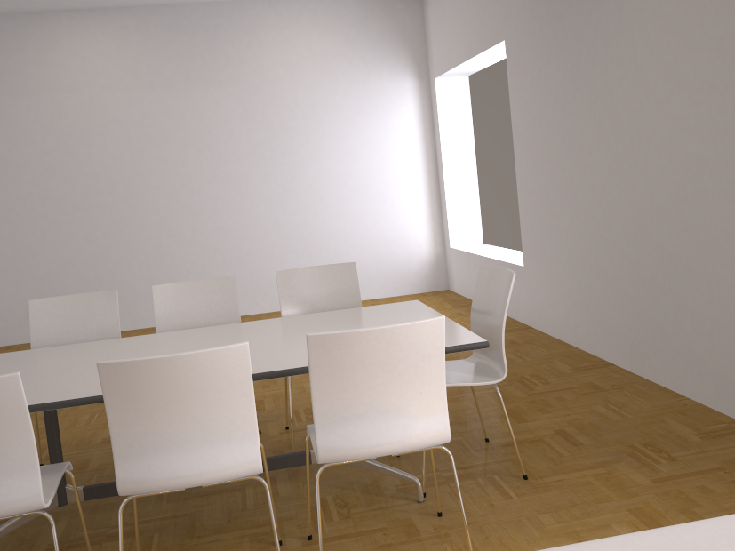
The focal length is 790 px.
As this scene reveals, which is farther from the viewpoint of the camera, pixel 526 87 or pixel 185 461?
pixel 526 87

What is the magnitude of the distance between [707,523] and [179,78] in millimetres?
8221

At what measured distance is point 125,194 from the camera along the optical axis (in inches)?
339

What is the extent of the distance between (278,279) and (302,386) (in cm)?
127

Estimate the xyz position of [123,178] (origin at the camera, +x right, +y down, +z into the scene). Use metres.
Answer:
(-2.67, -1.06, 8.59)

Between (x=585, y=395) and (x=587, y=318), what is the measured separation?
3.49 feet

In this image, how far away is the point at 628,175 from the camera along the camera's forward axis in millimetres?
4799

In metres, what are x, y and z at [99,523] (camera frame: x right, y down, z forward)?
(-1.19, 1.10, 3.59)

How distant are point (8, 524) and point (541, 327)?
4409 mm

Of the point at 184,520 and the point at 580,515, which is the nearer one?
the point at 580,515

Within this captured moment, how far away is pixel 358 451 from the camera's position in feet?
8.92

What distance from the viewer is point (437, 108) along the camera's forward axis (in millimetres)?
8867

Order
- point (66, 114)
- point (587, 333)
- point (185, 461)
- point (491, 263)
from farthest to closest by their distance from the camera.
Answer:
point (66, 114), point (491, 263), point (587, 333), point (185, 461)

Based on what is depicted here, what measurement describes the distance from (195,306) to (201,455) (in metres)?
1.98

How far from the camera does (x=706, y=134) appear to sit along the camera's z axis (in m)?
3.97

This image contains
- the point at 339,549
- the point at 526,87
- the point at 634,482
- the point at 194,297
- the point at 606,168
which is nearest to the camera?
the point at 339,549

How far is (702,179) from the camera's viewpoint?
160 inches

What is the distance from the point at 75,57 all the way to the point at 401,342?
7.06 m

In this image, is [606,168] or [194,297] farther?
[606,168]

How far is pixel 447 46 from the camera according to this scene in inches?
322

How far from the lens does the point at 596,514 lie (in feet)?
10.4

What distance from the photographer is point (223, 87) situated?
867cm

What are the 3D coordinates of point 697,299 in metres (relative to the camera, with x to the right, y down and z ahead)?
(1.78, 0.13, 4.25)
